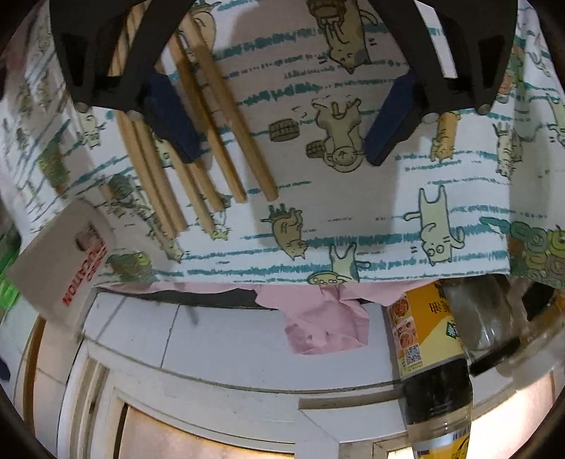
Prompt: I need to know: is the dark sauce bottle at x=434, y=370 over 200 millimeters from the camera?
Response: no

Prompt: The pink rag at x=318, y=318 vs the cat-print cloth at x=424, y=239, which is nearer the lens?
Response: the cat-print cloth

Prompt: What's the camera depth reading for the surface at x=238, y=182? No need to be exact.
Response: 132 millimeters

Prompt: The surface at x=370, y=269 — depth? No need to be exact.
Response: 132 millimeters

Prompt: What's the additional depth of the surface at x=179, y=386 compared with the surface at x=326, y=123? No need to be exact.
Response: 74 millimeters

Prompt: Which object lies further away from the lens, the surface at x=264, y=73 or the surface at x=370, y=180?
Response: the surface at x=370, y=180

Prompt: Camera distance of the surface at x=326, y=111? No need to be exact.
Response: 101 millimeters

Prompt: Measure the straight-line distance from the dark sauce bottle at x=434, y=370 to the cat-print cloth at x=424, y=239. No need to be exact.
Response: 98 millimeters

